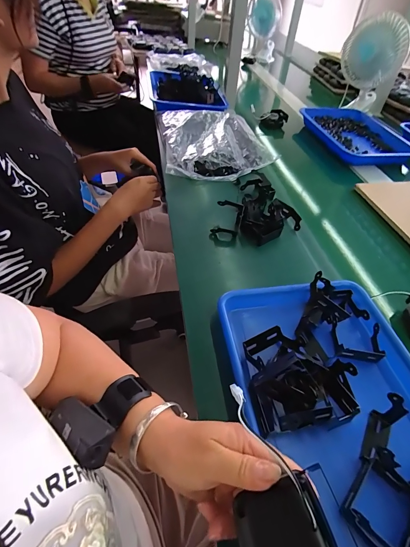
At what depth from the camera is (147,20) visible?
2.043 m

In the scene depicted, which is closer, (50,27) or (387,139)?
(387,139)

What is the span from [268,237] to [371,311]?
0.712 ft

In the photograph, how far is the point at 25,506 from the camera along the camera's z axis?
197mm

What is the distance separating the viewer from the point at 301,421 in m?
0.332

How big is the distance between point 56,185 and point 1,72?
0.208 meters

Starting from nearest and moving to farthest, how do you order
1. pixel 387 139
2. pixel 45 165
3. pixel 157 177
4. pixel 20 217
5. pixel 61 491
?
1. pixel 61 491
2. pixel 20 217
3. pixel 45 165
4. pixel 157 177
5. pixel 387 139

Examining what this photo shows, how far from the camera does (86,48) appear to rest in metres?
1.265

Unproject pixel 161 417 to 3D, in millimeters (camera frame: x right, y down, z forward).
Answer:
(-40, 134, 293)

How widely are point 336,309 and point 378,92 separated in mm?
1135

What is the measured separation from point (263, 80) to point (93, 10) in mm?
1038

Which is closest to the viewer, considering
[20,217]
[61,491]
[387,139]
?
[61,491]

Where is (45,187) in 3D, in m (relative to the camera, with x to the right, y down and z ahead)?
(-0.326, -0.181, 0.603)

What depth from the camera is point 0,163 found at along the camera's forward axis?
518 millimetres

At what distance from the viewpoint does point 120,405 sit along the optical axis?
305 mm

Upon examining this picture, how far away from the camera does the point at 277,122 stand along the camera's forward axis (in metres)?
0.975

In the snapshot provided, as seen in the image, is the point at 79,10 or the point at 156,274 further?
the point at 79,10

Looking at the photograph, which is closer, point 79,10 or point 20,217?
point 20,217

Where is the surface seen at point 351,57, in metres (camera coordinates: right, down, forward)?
(0.525, -0.778, 0.957)

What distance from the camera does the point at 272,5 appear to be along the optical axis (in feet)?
4.633

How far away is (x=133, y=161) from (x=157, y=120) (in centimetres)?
22.5

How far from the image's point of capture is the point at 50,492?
21.9 cm

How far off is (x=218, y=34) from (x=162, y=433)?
2.424 m
